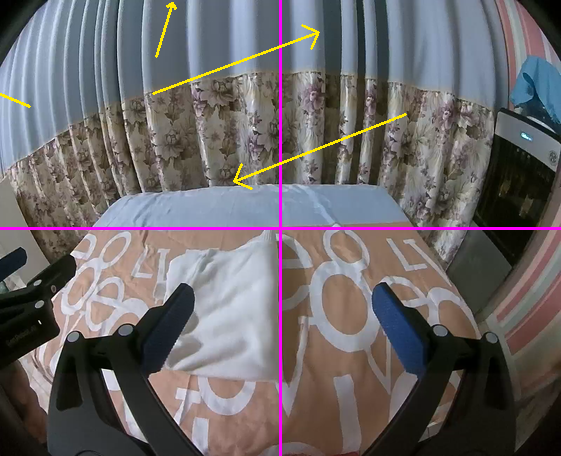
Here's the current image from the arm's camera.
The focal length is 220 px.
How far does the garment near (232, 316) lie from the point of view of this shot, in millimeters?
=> 296 mm
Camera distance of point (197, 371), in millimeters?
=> 233 mm
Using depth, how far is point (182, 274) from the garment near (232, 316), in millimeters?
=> 111 mm
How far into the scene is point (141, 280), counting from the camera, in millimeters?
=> 390 mm
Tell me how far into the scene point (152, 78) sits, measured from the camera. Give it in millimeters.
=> 600 mm
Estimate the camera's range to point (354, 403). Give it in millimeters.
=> 202 mm
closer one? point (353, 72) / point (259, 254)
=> point (259, 254)
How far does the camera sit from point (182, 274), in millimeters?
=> 331 mm
